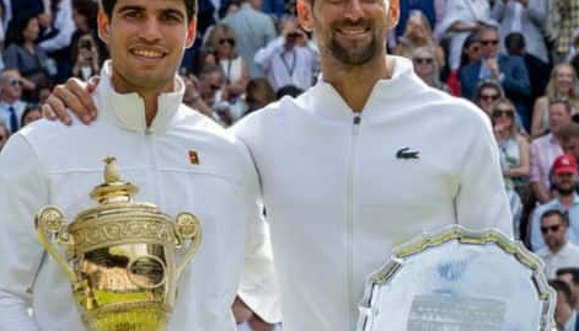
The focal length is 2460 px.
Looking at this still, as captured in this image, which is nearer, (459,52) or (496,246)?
(496,246)

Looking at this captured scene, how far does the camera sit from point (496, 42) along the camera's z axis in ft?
70.6

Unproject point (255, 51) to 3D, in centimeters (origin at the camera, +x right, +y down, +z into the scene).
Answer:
(-30, -101, 2181)

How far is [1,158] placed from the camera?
7.67 meters

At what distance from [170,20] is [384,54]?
2.65 ft

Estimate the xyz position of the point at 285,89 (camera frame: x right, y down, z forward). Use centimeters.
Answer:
(-3, -62, 1990)

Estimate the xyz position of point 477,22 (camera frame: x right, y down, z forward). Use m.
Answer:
(1.71, -1.29, 22.40)

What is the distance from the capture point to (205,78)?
2052 centimetres

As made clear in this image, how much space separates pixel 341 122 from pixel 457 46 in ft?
46.5

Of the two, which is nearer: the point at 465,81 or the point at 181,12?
the point at 181,12

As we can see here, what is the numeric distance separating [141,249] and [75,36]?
556 inches

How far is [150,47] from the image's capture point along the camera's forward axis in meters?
7.71

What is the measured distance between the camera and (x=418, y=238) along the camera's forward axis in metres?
7.84

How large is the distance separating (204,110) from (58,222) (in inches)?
478

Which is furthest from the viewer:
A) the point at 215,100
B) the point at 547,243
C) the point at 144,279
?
the point at 215,100

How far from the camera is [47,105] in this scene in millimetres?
7917

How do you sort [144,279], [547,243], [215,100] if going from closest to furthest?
[144,279]
[547,243]
[215,100]

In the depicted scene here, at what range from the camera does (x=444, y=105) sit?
320 inches

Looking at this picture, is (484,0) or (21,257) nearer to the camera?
(21,257)

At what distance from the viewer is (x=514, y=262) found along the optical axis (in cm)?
784

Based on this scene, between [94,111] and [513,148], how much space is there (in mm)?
11598

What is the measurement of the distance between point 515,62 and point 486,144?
13.7 m

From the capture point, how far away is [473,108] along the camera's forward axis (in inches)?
320
